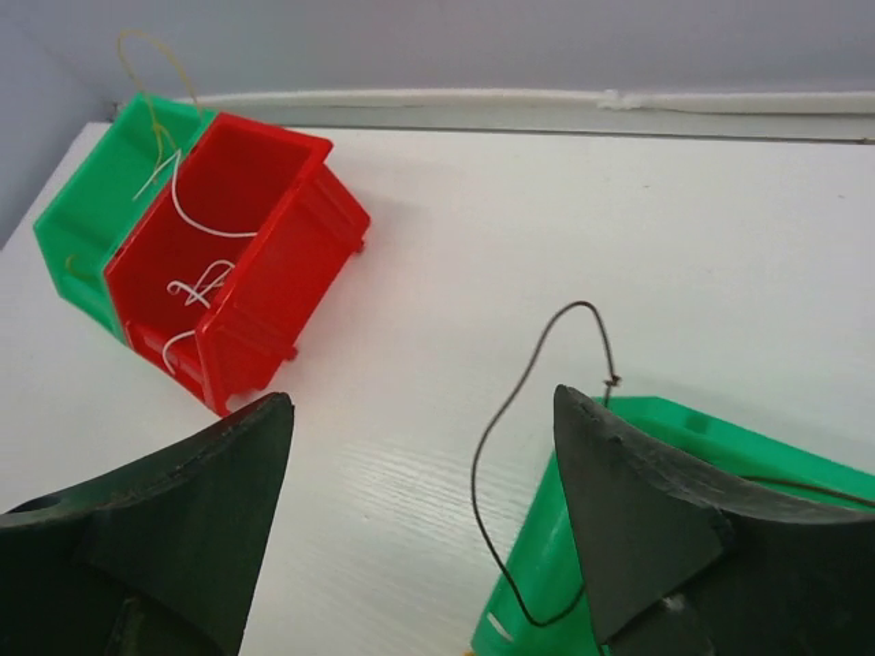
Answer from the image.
[request] Looking at the picture, what's the actual width of the red bin at (280, 226)? (Unit: mm)
[reply] about 131 millimeters
[request] Kindly provide the distance between the green plastic bin at (92, 215) and the red bin at (280, 226). (Unit: mm)
[reply] about 235 millimeters
